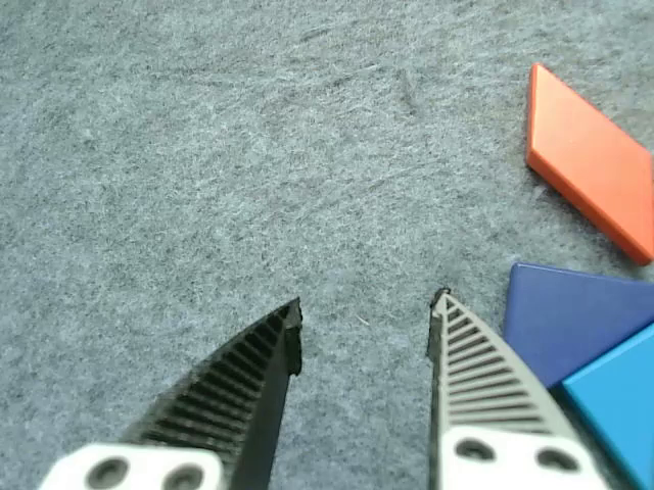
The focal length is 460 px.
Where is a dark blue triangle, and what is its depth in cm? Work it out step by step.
Location: (566, 316)
Endpoints: (569, 375), (585, 274)
Span in the image = √((585 - 569)² + (375 - 274)²) = 102 px
Real span ≈ 2.9 cm
Distance = focal length × real span / span in the image = 460 × 2.9 / 102 = 13.1 cm
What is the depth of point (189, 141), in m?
0.190
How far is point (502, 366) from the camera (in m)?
0.099
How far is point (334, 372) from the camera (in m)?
0.152
